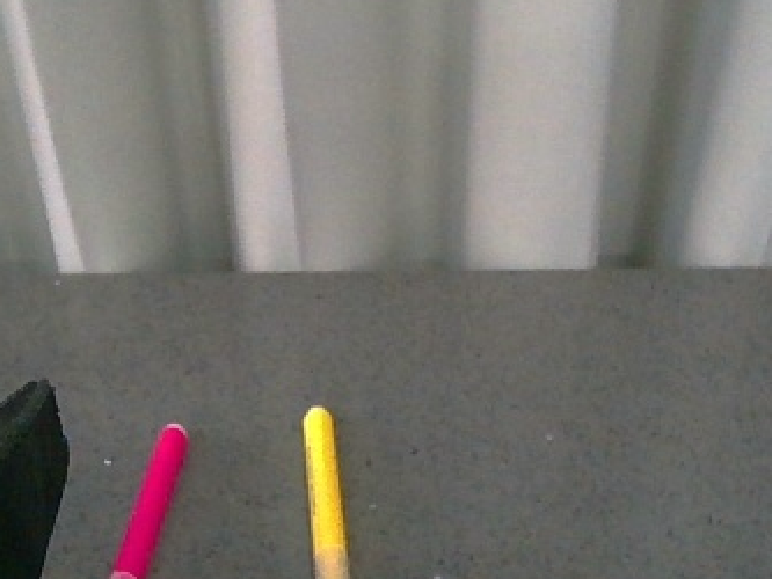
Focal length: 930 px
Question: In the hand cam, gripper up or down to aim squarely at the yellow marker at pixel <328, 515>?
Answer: down

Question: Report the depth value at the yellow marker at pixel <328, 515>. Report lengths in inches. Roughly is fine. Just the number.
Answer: 18

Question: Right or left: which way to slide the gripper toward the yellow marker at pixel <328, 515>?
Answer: left

